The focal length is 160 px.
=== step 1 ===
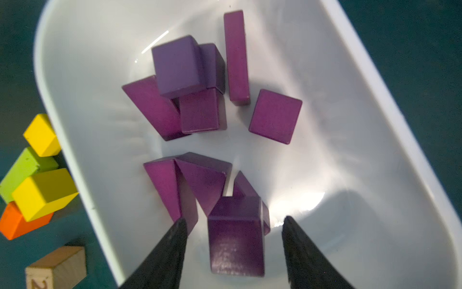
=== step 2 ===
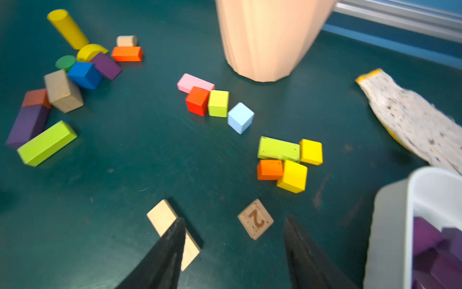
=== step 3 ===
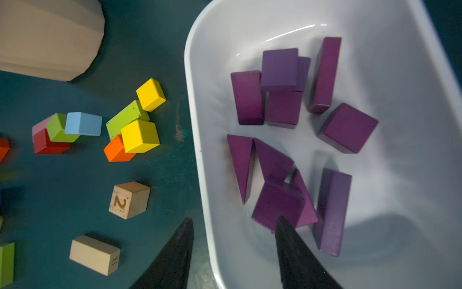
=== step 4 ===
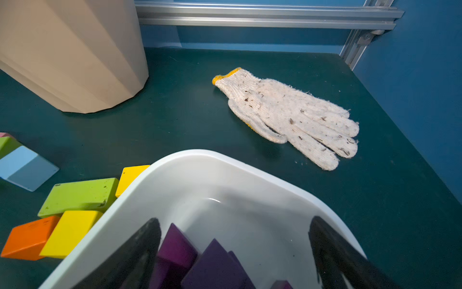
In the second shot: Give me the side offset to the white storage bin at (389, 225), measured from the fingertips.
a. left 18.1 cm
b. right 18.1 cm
b.
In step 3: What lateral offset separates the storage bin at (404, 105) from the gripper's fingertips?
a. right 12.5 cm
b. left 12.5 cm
a.
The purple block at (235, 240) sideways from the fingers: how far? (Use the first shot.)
right 0.2 cm
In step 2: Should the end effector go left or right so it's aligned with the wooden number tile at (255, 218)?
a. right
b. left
a.
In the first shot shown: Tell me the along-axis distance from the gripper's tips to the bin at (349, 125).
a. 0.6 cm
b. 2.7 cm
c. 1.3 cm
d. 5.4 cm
b.
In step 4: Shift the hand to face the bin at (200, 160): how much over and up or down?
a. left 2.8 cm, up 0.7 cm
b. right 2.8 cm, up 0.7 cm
a.
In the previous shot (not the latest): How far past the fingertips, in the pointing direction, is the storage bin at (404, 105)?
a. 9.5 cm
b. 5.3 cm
b.
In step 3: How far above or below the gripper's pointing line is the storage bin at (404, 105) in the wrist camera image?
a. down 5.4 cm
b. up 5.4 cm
b.
